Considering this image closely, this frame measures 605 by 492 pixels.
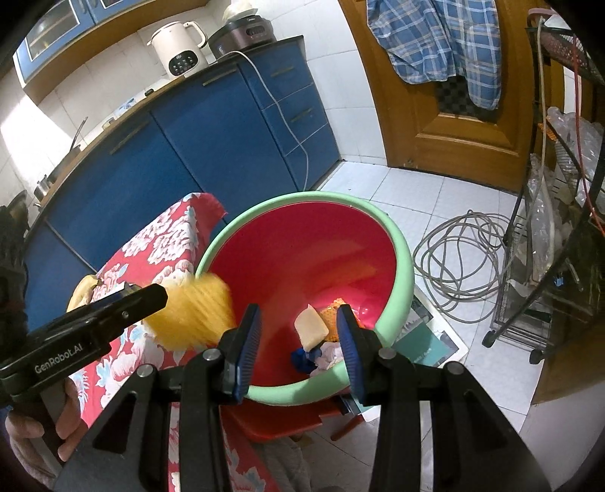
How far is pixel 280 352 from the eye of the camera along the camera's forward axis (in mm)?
365

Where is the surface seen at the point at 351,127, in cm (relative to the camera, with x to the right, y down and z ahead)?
(26.6, -64.0, 107.1)

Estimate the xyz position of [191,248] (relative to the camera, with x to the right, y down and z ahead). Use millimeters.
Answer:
(-152, -3, 299)

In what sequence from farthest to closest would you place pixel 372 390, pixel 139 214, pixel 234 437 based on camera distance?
pixel 139 214
pixel 234 437
pixel 372 390

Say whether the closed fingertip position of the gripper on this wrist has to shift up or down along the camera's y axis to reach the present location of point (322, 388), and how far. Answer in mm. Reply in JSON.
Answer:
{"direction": "down", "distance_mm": 57}

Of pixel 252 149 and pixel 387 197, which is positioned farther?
pixel 387 197

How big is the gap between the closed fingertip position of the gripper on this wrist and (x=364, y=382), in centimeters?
6.5

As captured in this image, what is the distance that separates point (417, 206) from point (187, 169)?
0.91 m

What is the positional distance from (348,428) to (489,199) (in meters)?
1.02

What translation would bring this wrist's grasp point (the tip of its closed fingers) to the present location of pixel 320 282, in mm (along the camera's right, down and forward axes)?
(34, 20, 283)

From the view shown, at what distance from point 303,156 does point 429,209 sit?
62.9 cm

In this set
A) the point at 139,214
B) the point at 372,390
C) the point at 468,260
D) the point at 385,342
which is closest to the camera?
the point at 372,390

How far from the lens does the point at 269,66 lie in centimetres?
74.2

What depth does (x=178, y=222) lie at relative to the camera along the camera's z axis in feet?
1.16

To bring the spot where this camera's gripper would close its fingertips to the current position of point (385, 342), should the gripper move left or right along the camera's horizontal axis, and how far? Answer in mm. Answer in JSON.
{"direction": "right", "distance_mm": 56}

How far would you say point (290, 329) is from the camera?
417 mm

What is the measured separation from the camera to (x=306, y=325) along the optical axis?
0.41m

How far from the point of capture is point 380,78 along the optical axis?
73.0 centimetres

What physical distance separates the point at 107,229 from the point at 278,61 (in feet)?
3.04

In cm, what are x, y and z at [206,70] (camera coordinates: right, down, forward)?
(-32.6, -61.9, 57.4)

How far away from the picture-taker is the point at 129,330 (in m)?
0.23

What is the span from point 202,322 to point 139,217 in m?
0.64

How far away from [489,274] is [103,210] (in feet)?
4.08

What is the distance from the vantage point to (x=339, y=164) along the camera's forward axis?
1279mm

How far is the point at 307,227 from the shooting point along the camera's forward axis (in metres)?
0.32

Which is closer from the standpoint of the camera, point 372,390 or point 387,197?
point 372,390

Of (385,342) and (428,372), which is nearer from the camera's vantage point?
(428,372)
